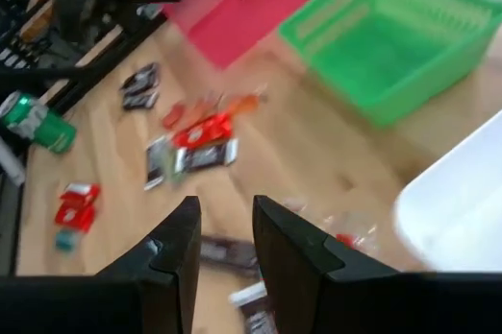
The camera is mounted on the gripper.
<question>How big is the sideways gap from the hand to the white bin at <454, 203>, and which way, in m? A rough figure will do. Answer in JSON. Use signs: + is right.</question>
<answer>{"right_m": 0.16}</answer>
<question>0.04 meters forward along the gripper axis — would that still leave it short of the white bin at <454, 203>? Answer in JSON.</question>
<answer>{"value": true}</answer>
